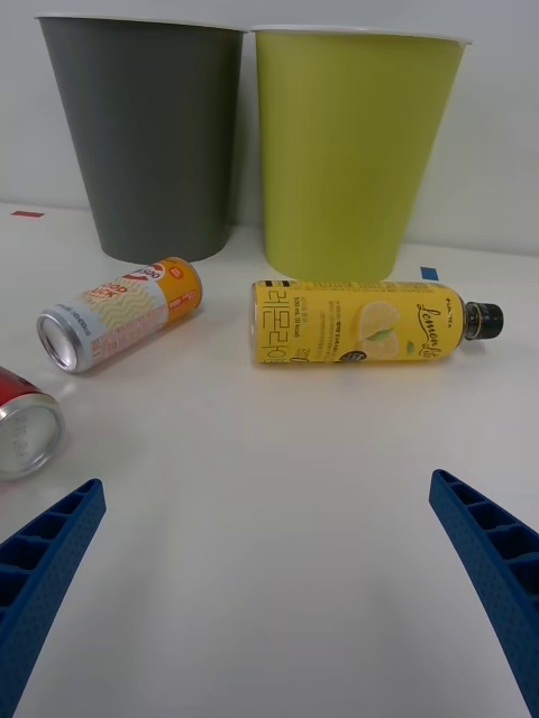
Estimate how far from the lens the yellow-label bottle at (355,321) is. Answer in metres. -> Around 0.33m
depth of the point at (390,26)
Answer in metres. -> Around 0.48m
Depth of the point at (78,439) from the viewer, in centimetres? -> Around 28cm
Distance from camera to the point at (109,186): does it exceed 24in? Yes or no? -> No
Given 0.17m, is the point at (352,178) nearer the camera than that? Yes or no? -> No
